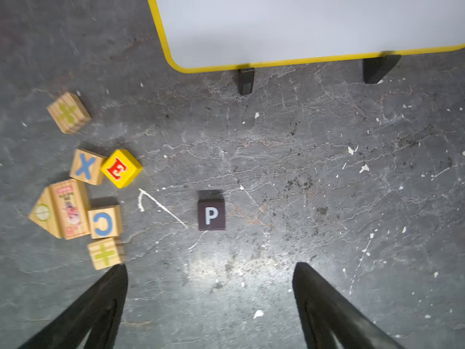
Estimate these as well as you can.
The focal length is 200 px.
**Turning the photo 90 degrees so its right edge becomes the bottom, would the yellow block located at [106, 252] be below or above the gripper?**
above

**Sideways bump of the yellow block located at [106, 252] with the gripper: trailing edge is left or right, camera view?**
right

